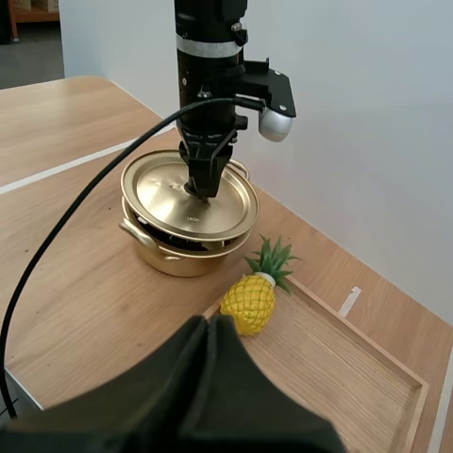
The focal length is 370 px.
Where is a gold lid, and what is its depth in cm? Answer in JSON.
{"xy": [154, 178], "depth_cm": 43.7}
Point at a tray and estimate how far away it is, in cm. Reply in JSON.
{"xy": [311, 353], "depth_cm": 44.3}
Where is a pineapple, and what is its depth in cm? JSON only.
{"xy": [248, 301], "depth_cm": 39.8}
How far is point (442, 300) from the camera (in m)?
0.551
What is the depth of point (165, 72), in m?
0.653
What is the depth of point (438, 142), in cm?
45.4
